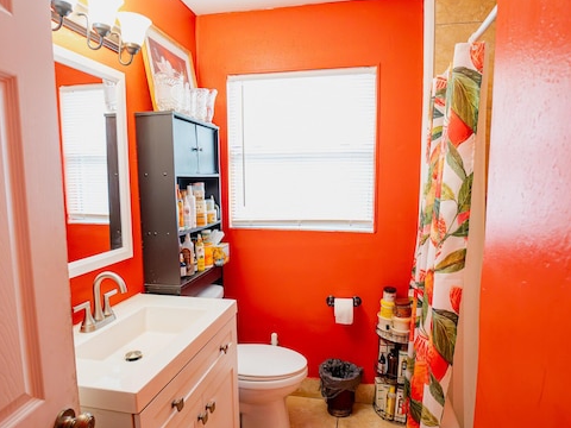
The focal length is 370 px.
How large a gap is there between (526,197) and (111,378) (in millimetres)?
1123

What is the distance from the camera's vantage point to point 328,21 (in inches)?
90.5

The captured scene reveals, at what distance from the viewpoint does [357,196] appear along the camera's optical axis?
2.35m

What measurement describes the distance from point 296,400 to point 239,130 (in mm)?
1819

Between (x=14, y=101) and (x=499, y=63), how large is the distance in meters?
0.94

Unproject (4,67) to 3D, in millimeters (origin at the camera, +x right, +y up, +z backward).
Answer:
(-476, 248, -638)

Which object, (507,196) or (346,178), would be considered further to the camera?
(346,178)

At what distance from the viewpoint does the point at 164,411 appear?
1.11 metres

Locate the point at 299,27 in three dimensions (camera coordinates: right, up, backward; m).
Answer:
(0.08, 1.14, -2.33)

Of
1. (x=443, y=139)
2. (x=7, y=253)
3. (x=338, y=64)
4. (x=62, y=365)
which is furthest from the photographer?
(x=338, y=64)

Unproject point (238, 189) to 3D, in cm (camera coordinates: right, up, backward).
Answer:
(-31, 16, -248)

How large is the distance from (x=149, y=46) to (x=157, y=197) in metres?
0.76

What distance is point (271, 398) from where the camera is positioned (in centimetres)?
189

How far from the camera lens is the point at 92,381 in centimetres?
104

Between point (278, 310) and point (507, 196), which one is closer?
point (507, 196)

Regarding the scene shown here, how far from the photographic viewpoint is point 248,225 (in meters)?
2.48

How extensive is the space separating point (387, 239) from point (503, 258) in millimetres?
1606

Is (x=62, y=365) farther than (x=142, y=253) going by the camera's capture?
No

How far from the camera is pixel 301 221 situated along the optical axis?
95.2 inches

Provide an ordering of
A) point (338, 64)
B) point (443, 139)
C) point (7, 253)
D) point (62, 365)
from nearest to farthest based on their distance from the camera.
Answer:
point (7, 253)
point (62, 365)
point (443, 139)
point (338, 64)

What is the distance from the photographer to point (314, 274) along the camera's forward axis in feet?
7.95

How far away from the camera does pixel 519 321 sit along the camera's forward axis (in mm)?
671

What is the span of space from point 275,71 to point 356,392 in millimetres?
2121
